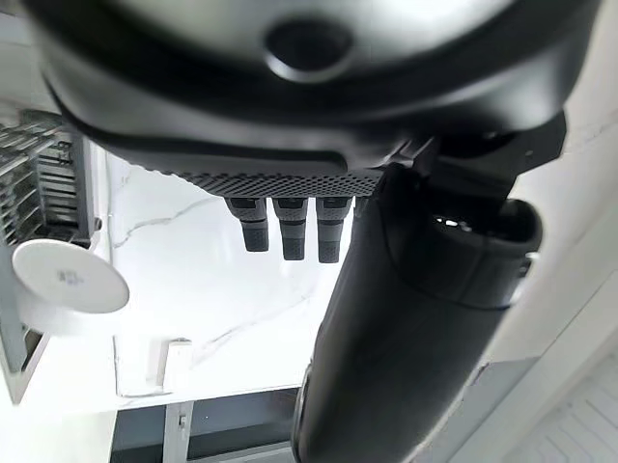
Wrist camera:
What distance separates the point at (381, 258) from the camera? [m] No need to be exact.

0.06m.

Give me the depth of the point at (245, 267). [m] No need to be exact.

0.90m.

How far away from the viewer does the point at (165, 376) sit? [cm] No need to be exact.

98cm.

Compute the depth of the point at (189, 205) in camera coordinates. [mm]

751mm.

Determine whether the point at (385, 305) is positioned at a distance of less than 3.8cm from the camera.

No.

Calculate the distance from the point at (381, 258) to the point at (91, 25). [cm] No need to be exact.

6cm.

